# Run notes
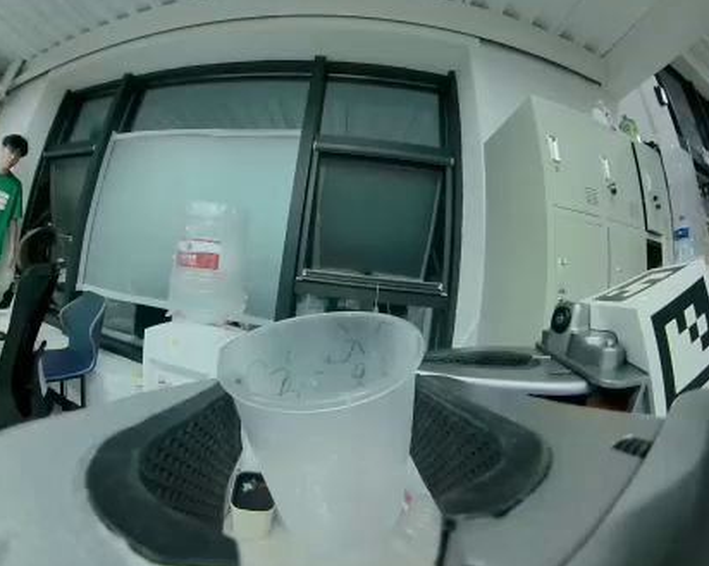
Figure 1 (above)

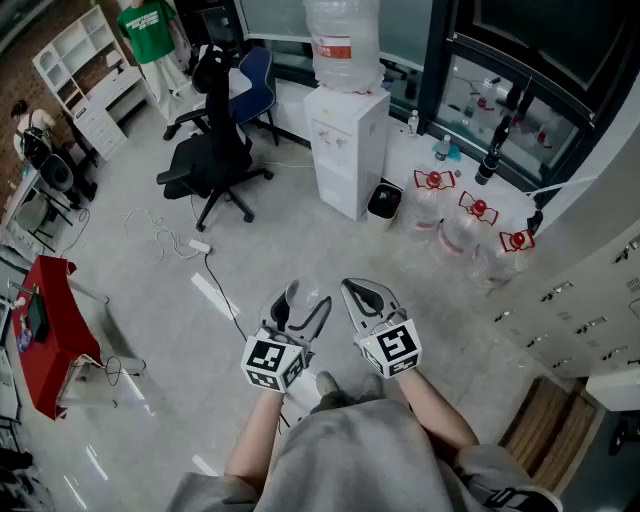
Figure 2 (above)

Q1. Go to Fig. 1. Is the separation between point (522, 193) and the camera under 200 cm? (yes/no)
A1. yes

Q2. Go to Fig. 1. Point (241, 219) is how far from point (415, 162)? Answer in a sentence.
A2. A string stretched from point (415, 162) to point (241, 219) would measure 108 cm.

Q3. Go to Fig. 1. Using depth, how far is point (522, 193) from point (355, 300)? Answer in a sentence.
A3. Going straight from point (522, 193) to point (355, 300) covers 93 cm.

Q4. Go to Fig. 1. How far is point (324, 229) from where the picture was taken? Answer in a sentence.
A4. The depth at point (324, 229) is 157 cm.

